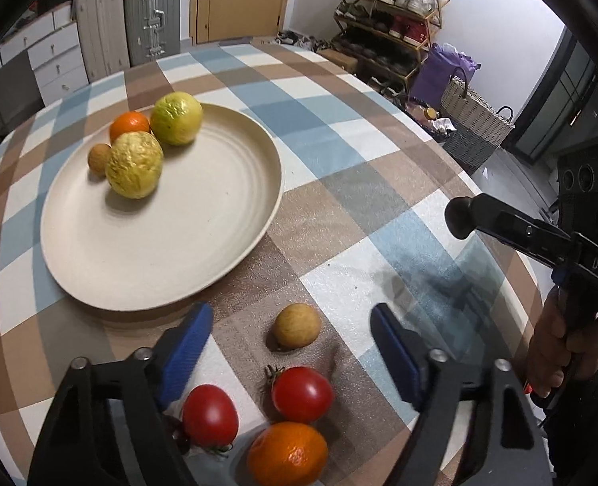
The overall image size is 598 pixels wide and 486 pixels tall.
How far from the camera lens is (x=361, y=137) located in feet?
0.99

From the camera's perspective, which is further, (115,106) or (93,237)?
(115,106)

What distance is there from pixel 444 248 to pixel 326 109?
0.25m

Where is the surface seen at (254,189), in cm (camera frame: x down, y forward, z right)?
(-4.8, 21.4, -4.0)

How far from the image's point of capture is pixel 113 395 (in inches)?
2.11

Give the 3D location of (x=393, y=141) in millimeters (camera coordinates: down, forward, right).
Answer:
(-146, 317, 138)

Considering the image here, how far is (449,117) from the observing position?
3.060 ft

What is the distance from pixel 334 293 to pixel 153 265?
141 mm

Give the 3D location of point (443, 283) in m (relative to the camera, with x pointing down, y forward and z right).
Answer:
(0.041, 0.214, 0.145)

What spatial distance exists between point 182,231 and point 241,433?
0.16m

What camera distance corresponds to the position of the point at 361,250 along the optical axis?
0.694ft

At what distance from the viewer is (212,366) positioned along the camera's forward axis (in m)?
0.14

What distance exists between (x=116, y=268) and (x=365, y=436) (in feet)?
0.75

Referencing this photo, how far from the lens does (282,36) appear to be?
192.8 centimetres

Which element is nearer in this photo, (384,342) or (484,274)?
(384,342)

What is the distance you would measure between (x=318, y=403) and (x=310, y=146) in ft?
0.83

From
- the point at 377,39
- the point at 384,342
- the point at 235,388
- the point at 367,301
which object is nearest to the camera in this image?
the point at 384,342

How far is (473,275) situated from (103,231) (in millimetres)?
377

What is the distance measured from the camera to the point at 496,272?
240 mm

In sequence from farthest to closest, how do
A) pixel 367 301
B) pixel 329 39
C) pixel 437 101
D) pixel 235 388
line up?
1. pixel 329 39
2. pixel 437 101
3. pixel 367 301
4. pixel 235 388

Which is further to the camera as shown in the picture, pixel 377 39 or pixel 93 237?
pixel 377 39

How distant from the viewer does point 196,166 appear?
0.701ft

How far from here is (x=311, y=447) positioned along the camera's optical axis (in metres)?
0.09
